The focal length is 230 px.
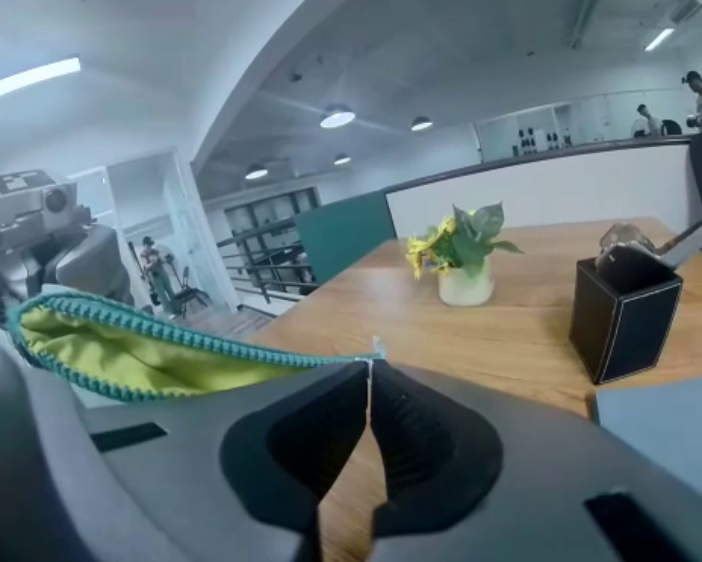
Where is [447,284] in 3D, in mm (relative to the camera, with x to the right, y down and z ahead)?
(177, 8, 401)

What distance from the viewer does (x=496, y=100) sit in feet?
11.20

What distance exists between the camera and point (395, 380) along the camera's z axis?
0.09 m

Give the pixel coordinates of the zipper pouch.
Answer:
[114,340]

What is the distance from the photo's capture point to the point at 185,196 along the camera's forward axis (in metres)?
2.42

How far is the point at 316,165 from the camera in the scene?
462.7 centimetres

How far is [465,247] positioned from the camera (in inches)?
12.18

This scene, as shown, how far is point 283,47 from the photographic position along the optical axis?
3.549ft

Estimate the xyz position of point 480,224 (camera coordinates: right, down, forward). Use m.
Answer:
(0.223, -0.093, 0.349)

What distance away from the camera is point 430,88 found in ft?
11.24

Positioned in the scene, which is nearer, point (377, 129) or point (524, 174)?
point (524, 174)

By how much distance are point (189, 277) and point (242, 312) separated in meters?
1.46

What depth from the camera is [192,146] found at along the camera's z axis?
225.8 cm

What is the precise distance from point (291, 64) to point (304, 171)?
2408mm

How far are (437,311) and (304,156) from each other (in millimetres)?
5008

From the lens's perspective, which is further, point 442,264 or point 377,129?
point 377,129

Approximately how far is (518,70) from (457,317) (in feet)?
19.20

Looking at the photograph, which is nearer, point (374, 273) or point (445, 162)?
point (374, 273)
